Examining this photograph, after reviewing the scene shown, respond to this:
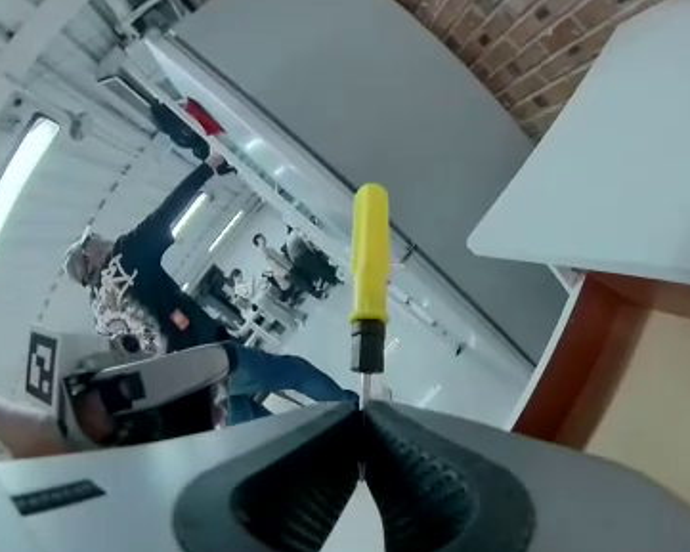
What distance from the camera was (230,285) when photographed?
15.507 feet

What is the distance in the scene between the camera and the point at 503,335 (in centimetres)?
73.5

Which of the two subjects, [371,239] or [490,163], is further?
[490,163]

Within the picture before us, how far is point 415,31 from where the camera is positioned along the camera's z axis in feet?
1.992

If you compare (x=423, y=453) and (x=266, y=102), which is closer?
(x=423, y=453)

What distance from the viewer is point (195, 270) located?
4818 millimetres

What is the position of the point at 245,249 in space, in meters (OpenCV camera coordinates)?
(-1.708, -0.451, 4.860)

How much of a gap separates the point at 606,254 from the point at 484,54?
0.796m

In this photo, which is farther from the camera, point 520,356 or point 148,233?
point 148,233

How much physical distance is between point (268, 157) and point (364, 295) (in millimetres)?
708

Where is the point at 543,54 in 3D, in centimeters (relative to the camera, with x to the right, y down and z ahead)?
(46.6, -53.3, 49.0)

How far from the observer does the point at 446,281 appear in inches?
27.18

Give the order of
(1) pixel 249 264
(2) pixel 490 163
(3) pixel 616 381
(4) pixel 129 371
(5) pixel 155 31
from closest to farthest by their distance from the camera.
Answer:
(4) pixel 129 371
(3) pixel 616 381
(2) pixel 490 163
(5) pixel 155 31
(1) pixel 249 264

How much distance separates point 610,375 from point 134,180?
3844 mm

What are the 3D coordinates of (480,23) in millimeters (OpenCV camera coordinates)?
(334, -645, 540)

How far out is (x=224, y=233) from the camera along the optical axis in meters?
4.850

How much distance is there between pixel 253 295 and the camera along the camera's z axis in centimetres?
476.1

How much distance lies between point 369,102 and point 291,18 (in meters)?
0.301

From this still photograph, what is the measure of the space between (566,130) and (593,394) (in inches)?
13.86

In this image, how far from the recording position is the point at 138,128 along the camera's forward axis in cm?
231.3

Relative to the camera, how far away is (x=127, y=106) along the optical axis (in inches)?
78.41

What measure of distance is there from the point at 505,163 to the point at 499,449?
0.811 metres

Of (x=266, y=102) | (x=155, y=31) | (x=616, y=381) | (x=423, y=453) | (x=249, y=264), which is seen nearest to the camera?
(x=423, y=453)
